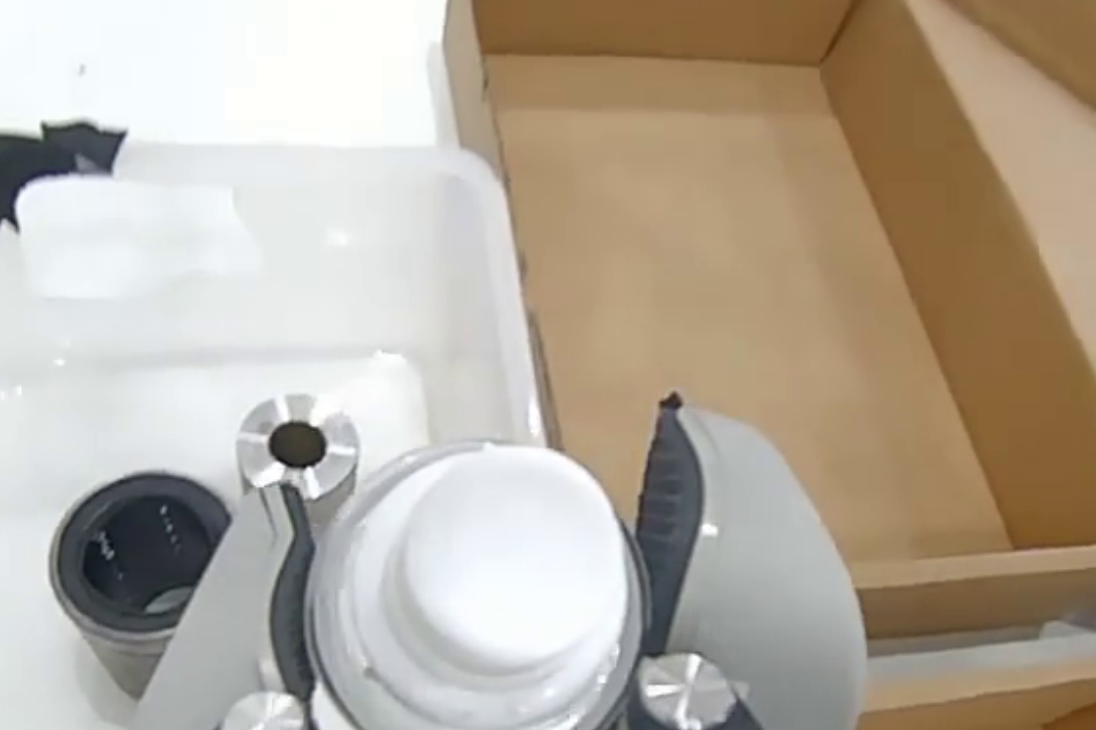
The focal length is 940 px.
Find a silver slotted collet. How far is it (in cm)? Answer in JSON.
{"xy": [294, 449], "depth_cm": 29.6}
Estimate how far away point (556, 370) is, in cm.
37.9
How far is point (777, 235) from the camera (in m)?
0.433
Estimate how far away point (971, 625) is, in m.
0.345
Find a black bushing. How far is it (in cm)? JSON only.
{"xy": [136, 556], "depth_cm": 28.3}
